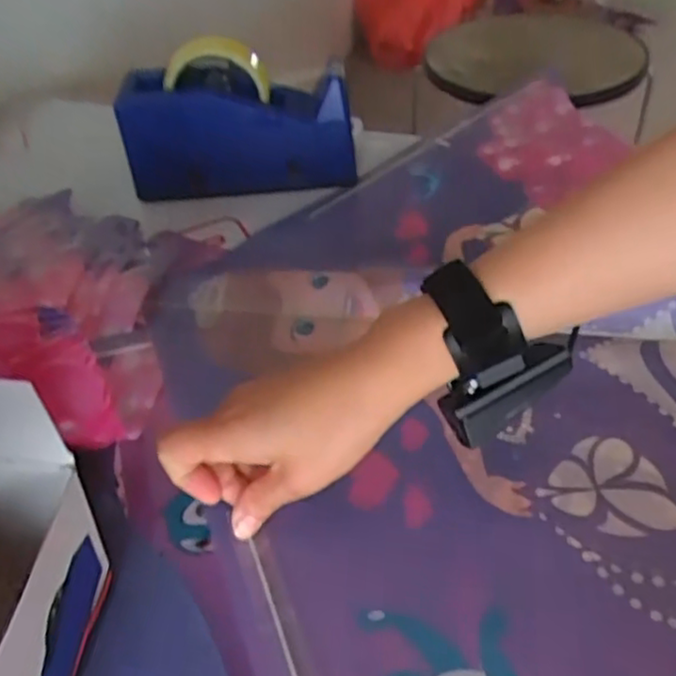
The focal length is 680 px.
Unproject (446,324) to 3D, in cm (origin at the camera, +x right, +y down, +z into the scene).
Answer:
(5.1, -0.6, 31.5)

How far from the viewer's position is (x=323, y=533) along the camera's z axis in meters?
0.370

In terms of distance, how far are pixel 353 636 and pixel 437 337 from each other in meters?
0.151

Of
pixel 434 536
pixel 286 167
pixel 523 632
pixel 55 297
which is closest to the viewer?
pixel 523 632

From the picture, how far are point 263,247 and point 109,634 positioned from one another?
1.071 ft

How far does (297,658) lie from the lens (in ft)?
1.061

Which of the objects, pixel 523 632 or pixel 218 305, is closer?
pixel 523 632

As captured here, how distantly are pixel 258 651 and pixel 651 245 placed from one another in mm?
265

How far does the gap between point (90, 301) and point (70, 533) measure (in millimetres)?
252

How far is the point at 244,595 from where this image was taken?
0.349 meters

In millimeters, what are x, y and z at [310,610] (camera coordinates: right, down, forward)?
(-14, 136, 339)

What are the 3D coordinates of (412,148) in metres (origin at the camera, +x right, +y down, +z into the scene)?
(0.075, -0.190, 0.681)

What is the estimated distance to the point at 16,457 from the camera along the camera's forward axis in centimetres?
28.7

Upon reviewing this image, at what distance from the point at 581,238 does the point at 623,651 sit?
19.2cm

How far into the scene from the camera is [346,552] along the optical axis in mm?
363

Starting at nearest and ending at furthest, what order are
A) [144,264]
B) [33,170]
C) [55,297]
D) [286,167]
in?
1. [55,297]
2. [144,264]
3. [286,167]
4. [33,170]

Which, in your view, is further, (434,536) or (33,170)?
(33,170)

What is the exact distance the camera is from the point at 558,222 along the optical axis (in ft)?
1.030

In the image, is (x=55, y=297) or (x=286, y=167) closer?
(x=55, y=297)

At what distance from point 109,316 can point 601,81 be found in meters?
0.872

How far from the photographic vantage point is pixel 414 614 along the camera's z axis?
33.8cm

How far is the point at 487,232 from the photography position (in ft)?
1.822

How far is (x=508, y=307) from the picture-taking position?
31.6 centimetres
